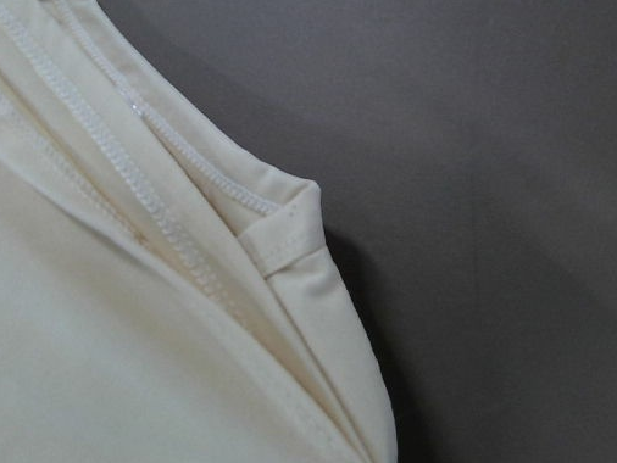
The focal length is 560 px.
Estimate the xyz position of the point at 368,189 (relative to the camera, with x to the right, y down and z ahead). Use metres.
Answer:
(0.022, -0.015, 0.206)

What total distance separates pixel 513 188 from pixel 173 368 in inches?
5.18

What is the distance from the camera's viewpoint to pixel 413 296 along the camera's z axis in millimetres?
201

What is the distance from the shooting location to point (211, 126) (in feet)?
0.683

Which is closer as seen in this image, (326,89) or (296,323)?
(296,323)

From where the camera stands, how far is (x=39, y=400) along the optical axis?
215 millimetres

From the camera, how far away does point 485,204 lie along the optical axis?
0.195 m

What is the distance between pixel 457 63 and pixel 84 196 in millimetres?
142

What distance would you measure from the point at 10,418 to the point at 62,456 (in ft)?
0.087

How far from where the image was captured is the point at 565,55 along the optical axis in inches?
7.42

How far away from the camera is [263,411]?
0.179 meters

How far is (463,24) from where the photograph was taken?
0.648 feet

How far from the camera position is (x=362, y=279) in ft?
0.677

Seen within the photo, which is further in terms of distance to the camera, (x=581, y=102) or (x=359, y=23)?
(x=359, y=23)

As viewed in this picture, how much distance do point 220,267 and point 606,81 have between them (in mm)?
144

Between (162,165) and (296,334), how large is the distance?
0.250 ft

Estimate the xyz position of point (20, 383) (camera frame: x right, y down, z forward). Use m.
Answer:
(-0.109, 0.057, 0.218)

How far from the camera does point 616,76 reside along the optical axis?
184mm

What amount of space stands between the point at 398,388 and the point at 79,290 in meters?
0.120

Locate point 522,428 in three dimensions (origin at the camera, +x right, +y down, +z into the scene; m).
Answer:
(0.072, 0.067, 0.191)
